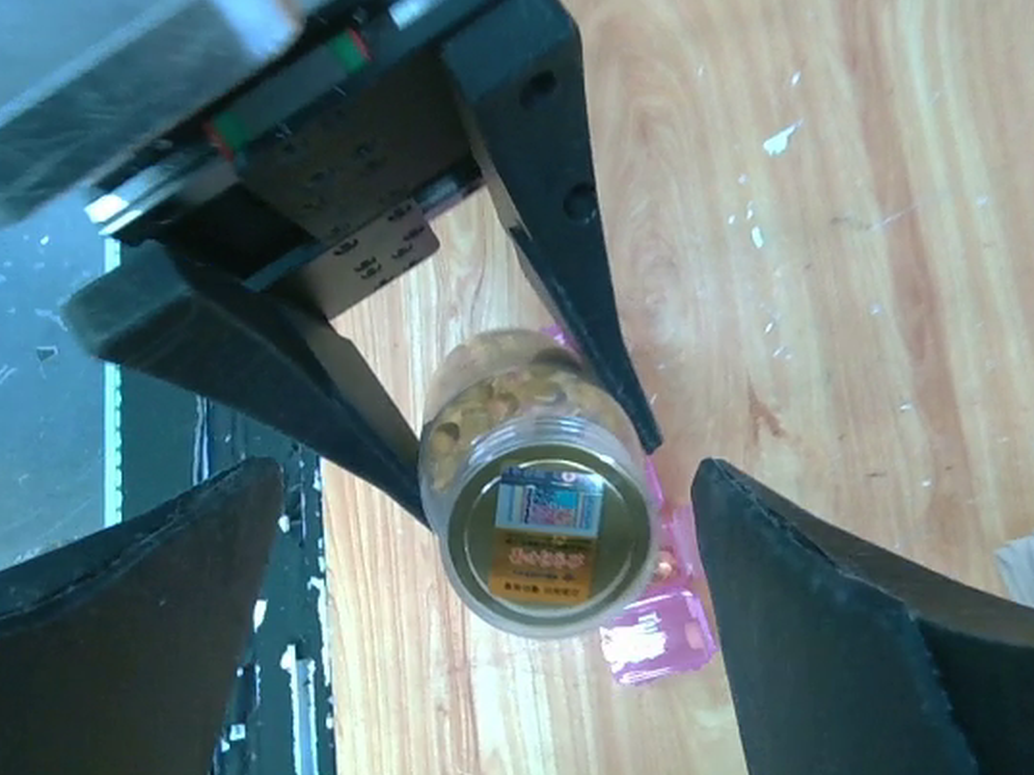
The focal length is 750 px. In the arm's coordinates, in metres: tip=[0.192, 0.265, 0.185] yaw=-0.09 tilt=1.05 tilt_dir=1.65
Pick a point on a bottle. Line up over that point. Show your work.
Bottle: at (533, 477)
Going straight down, the gripper lands at: (484, 479)
Offset right in the image ≈ 0.014 m
Offset up in the image ≈ 0.000 m
Image right, in the arm's axes = (cos(yaw), sin(yaw)) = (cos(-0.09), sin(-0.09)) = (0.996, -0.090)
Image up, in the arm's axes = (-sin(yaw), cos(yaw)) = (0.090, 0.996)
Move = offset right × image right + offset up × image up = 0.014 × (0.996, -0.090) + 0.000 × (0.090, 0.996) = (0.014, -0.001) m
Goal = tip + move = (0.192, 0.265) + (0.014, -0.001) = (0.206, 0.264) m
Distance to move = √(0.014² + (-0.001)²) = 0.014 m
Already lined up (within 0.02 m)? 0.014 < 0.02, so yes
